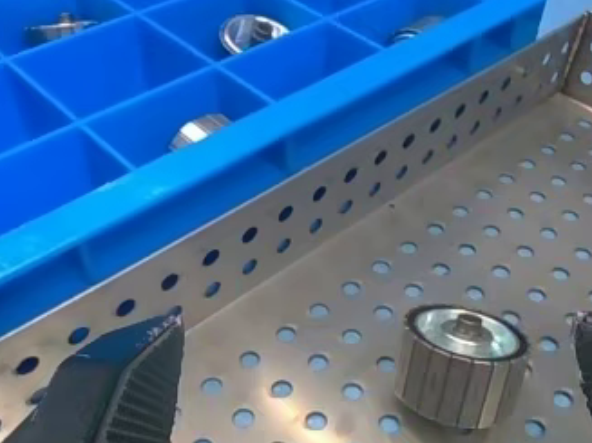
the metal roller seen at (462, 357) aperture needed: 35 millimeters
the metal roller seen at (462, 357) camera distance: 201 millimeters
